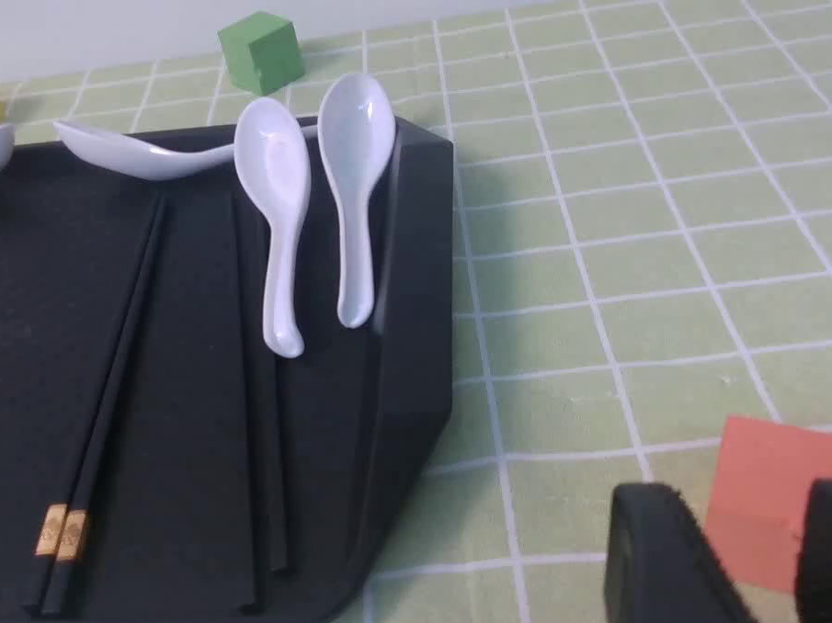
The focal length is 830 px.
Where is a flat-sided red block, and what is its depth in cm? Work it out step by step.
Location: (780, 487)
Edge pixels: (764, 588), (795, 427)
Size in the image = sqrt((795 - 764)^2 + (588 - 427)^2) = 164 px
True size ≈ 4.8 cm
Distance = focal length * true size / size in the image = 830 * 4.8 / 164 = 24.3 cm
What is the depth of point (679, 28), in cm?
50.2
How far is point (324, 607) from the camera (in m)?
0.254
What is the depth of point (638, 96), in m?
0.455
